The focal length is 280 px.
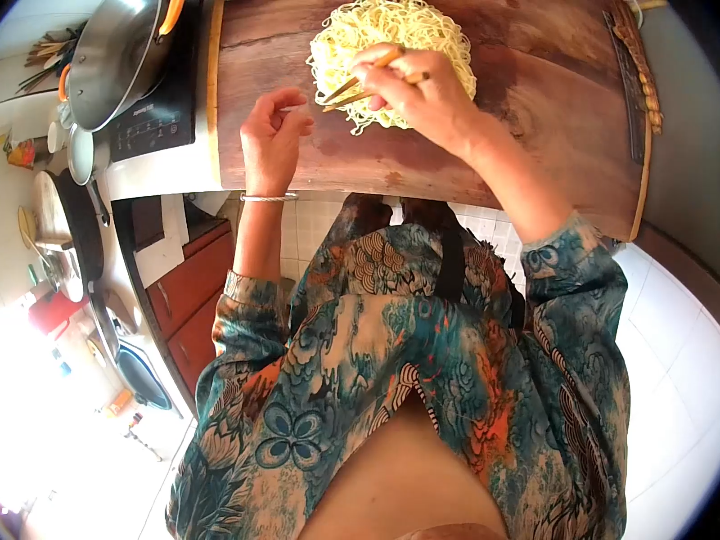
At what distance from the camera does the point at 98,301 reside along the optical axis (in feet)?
2.11

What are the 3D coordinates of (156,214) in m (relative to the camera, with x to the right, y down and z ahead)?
(-0.702, -0.197, 0.754)

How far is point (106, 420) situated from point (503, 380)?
5.291 feet

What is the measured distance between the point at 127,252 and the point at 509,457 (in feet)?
3.23

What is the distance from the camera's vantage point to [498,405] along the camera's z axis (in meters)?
0.16

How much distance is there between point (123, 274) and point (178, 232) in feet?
1.06

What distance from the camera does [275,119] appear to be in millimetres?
268

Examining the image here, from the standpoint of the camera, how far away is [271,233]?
0.28 metres

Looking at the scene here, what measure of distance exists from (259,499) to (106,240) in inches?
34.44

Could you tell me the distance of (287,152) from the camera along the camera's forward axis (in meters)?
0.25

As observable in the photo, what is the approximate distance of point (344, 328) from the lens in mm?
240

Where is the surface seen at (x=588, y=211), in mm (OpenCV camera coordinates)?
(393, -101, 342)

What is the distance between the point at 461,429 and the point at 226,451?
0.529 ft

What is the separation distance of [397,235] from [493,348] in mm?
207

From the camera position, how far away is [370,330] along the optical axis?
230mm

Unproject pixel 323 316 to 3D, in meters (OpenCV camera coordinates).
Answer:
(-0.033, 0.042, 0.250)

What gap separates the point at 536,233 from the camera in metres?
0.20

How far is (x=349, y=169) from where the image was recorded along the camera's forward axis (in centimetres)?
39.9
